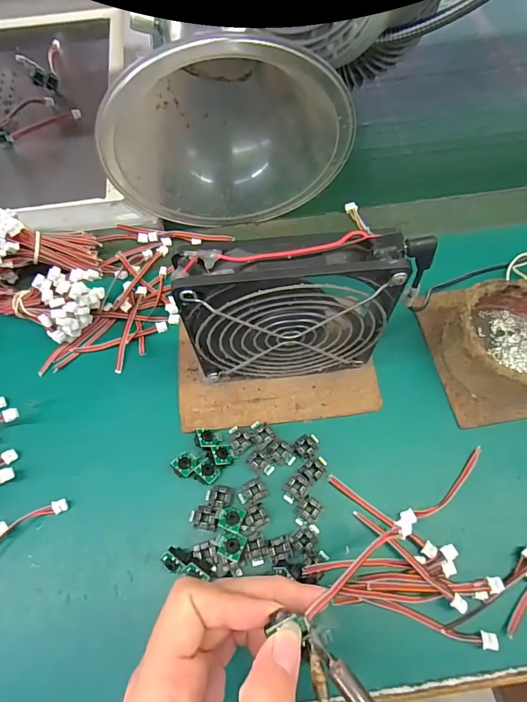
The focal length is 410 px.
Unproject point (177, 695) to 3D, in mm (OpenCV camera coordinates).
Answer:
(-31, 124, 147)

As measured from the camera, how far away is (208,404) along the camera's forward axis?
0.30m

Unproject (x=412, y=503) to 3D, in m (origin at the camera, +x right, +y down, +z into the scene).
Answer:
(0.096, 0.098, 0.263)

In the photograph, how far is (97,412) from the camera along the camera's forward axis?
29.8 cm

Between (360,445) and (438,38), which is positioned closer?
(360,445)

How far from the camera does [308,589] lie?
0.18 m

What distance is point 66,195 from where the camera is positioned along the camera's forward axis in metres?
0.42

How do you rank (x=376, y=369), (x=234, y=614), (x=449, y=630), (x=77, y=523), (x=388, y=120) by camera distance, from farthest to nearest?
(x=388, y=120) → (x=376, y=369) → (x=77, y=523) → (x=449, y=630) → (x=234, y=614)

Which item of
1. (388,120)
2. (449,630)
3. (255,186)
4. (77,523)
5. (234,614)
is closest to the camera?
(234,614)

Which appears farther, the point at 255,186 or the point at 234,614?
the point at 255,186

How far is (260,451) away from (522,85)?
499 millimetres

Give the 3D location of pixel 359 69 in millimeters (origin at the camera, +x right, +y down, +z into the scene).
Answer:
(94, -277, 403)

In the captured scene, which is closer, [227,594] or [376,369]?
[227,594]

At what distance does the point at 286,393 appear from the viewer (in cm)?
29.8

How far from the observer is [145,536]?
26.1cm

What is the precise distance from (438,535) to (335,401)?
105 millimetres

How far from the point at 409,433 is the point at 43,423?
262 mm

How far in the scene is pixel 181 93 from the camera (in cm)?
32.5

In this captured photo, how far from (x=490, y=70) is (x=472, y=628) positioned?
1.816 feet

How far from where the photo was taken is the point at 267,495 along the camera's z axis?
0.27 meters

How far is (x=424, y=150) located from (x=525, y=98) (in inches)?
5.72

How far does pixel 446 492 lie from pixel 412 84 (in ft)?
1.47

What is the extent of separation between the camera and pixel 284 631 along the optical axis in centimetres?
16.2
